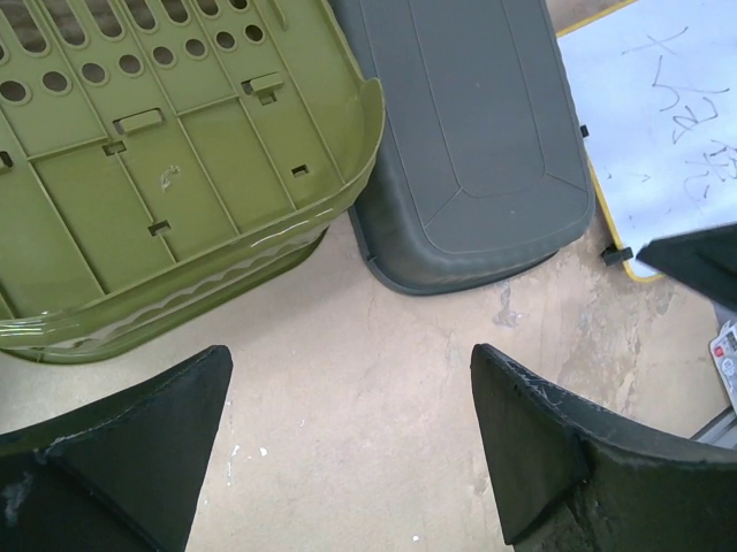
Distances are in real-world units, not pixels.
How far is point x=311, y=275 located from point x=30, y=528? Tell me briefly.
Roughly 32.5 centimetres.
For this image, determine the depth of point x=344, y=439. Tell me briefly.
38.3 centimetres from the camera.
Checking: how far is point x=311, y=275 from my camera right now? Tell me briefly.
Roughly 38.4 centimetres from the viewpoint.
Point x=137, y=67 is further than point x=30, y=528 by how much? Tell me briefly.
by 14.2 centimetres
How far is point x=484, y=464 away from point x=574, y=143? Tell me briefly.
Just about 32.8 centimetres.
